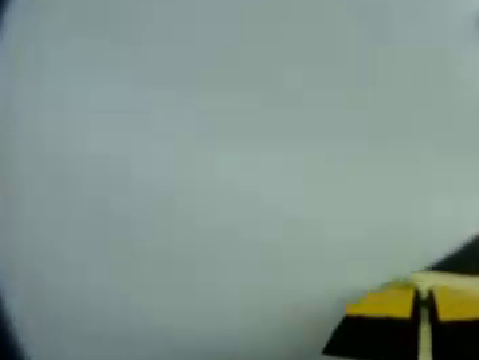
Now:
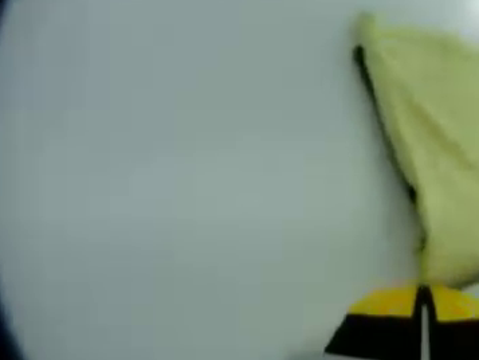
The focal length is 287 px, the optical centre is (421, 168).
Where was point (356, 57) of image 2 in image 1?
hidden
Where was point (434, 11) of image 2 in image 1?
out of view
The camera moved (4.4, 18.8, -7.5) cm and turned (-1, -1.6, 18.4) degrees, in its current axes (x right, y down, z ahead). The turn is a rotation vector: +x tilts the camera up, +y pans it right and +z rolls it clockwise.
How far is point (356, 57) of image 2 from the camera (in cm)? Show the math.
In image 1: hidden, so can't triangulate
Depth by eye ≈ 19.9 cm
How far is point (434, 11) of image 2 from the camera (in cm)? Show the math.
In image 1: out of view, so can't triangulate
Depth by eye ≈ 31.2 cm
